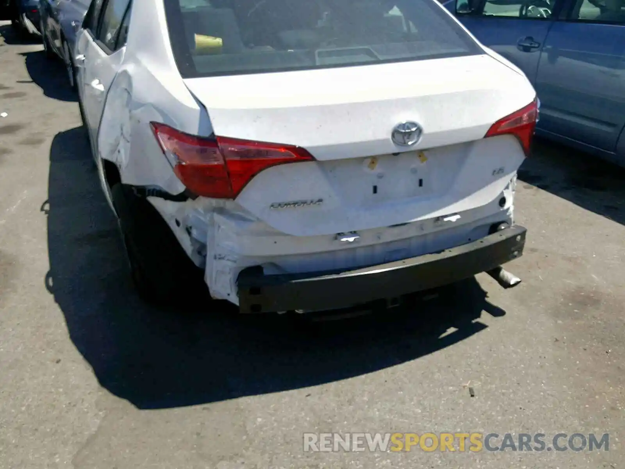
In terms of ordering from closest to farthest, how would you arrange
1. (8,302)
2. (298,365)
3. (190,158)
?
1. (190,158)
2. (298,365)
3. (8,302)

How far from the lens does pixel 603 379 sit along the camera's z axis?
3.01 meters

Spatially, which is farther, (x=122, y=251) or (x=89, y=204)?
(x=89, y=204)

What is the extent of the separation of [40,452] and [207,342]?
93 centimetres

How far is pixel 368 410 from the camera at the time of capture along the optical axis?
284cm

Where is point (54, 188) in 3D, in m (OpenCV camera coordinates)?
(-2.04, -0.36, 5.40)

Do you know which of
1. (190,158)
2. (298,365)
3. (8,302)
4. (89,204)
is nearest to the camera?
(190,158)

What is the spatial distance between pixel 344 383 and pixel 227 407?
1.72 ft

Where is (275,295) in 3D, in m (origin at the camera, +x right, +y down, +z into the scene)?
(-0.15, 0.24, 2.70)

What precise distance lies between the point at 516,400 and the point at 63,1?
771 centimetres

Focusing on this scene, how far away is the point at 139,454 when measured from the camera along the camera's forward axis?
2.61 metres

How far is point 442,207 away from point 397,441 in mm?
979

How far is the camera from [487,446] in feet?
8.66

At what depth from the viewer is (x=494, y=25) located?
6.10 metres

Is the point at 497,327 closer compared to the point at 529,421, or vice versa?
the point at 529,421

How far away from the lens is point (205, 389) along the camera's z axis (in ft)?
9.77

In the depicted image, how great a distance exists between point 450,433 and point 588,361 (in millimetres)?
861

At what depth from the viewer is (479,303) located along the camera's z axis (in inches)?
142

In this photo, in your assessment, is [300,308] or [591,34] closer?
[300,308]

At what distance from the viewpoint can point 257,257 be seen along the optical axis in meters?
2.72

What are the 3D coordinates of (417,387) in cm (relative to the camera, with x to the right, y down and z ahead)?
(46, 67, 297)

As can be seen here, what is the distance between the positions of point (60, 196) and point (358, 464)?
3.58 m

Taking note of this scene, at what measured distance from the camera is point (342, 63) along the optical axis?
3.00 m
